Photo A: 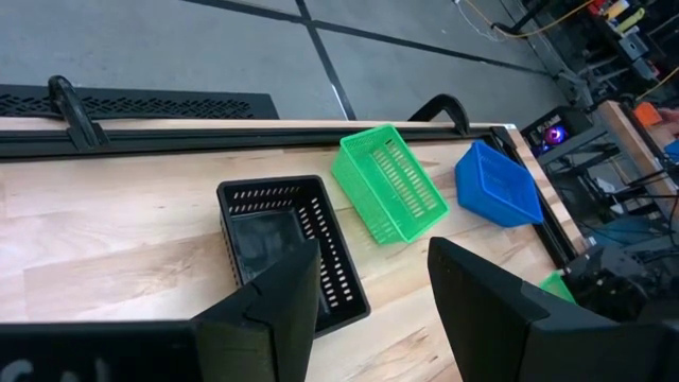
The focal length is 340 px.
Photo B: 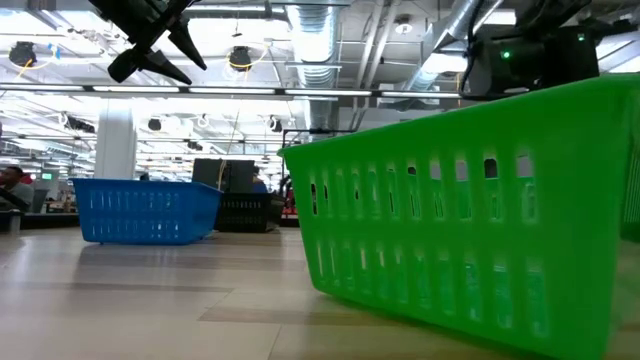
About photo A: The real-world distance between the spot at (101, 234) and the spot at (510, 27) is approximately 503cm.
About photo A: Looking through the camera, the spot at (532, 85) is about 379cm away.
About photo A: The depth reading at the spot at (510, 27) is 425cm.
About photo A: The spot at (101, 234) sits 30cm from the camera.
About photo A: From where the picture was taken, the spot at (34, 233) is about 27cm away.
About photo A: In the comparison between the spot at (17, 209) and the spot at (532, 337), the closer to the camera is the spot at (532, 337).
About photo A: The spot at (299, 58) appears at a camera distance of 188cm.
